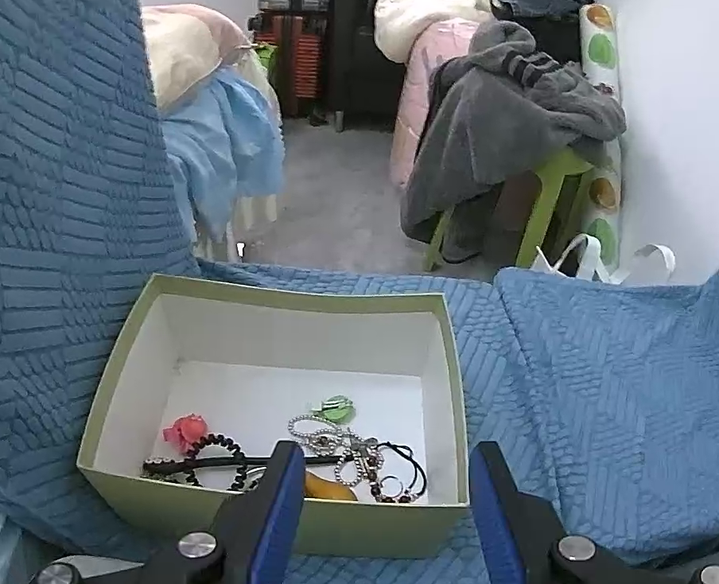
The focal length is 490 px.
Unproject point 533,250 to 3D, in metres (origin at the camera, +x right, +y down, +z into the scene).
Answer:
(0.365, -0.092, 0.986)

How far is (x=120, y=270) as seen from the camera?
0.356m

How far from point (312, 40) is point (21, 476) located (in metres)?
1.703

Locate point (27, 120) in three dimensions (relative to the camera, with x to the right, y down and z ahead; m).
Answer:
(-0.198, -0.105, 0.229)

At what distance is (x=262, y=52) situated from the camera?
140.9 centimetres

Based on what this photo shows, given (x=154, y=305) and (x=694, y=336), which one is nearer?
(x=154, y=305)

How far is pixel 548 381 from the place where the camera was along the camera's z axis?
45.8cm

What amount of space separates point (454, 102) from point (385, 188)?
54.1 centimetres

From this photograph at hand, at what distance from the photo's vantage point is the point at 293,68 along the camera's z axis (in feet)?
5.455

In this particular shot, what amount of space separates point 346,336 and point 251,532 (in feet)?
1.085

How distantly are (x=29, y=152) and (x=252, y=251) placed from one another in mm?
1006

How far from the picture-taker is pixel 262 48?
1.415 metres

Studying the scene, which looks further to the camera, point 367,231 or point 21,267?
point 367,231

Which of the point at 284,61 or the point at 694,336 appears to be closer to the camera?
the point at 694,336

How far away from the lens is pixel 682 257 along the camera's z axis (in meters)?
0.804

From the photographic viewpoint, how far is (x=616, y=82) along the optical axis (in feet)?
3.320

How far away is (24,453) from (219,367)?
23.7 centimetres

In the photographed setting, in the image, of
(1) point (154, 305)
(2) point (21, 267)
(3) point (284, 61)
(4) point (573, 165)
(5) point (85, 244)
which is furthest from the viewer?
(3) point (284, 61)

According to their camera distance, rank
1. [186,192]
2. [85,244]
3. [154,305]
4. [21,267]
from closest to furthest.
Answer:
[21,267] → [85,244] → [154,305] → [186,192]

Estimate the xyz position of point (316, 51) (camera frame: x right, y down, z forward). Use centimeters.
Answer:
(-16.2, -87.3, 162.0)

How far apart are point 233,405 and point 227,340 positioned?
58 millimetres

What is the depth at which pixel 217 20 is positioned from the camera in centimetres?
61.8

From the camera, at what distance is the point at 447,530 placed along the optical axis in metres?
0.280
